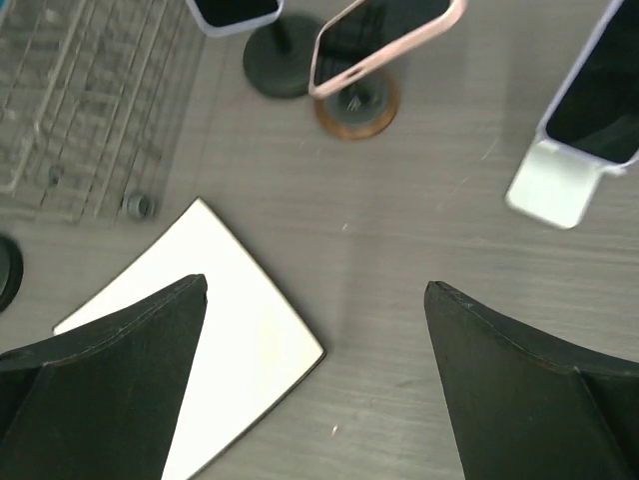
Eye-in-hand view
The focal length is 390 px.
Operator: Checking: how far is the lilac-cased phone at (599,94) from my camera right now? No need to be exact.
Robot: Approximately 11 inches.
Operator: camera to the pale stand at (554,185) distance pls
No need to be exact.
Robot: Approximately 14 inches.
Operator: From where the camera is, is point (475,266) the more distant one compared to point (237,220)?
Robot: No.
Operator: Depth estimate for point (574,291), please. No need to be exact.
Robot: Approximately 14 inches.
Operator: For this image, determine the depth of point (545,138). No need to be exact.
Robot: Approximately 13 inches.
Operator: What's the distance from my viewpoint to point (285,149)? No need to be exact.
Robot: Approximately 17 inches.
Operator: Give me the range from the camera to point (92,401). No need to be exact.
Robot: Approximately 3 inches.
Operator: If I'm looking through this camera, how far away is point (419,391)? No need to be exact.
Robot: Approximately 14 inches.
